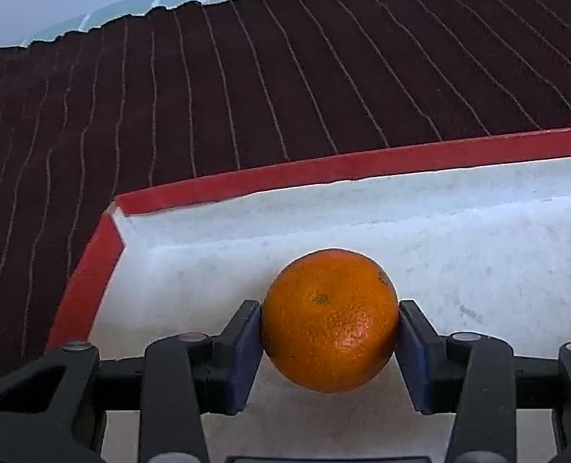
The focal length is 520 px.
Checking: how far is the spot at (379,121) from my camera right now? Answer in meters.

0.264 metres.

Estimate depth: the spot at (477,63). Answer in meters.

It's about 0.278 metres away.

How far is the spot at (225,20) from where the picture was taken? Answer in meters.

It's about 0.384 metres away.

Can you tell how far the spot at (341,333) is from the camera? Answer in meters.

0.127 metres from the camera.

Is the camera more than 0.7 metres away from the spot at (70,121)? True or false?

False

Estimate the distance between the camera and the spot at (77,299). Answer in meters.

Somewhere near 0.193 metres.

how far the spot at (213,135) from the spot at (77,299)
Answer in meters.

0.134 metres or so.

